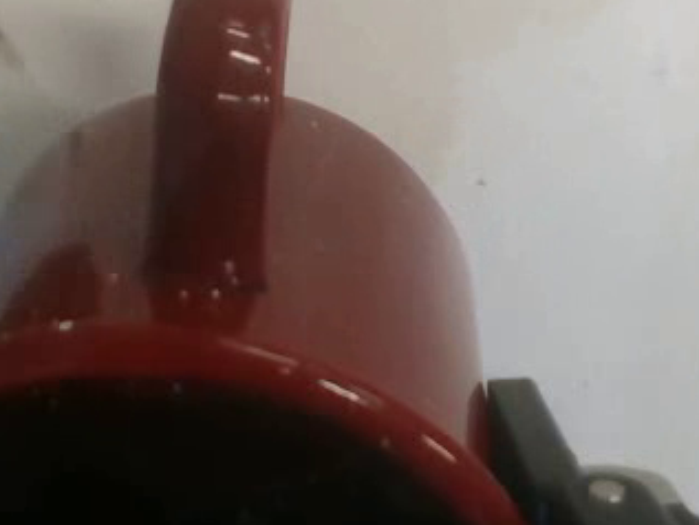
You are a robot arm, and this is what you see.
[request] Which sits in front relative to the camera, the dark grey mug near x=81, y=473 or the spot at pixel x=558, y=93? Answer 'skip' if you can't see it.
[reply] skip
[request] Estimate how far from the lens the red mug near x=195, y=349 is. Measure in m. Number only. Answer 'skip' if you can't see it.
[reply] 0.123
